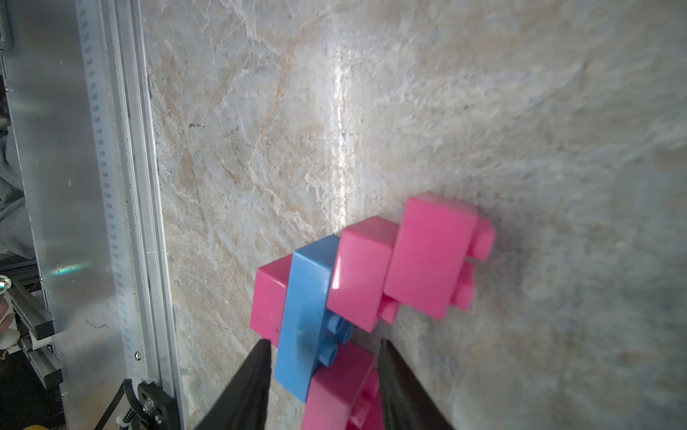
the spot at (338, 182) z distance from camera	12.0 cm
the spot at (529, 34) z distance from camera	7.7 cm
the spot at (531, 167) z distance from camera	8.1 cm
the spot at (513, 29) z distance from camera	7.9 cm
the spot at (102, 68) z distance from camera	23.9 cm
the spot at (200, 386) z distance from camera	22.2 cm
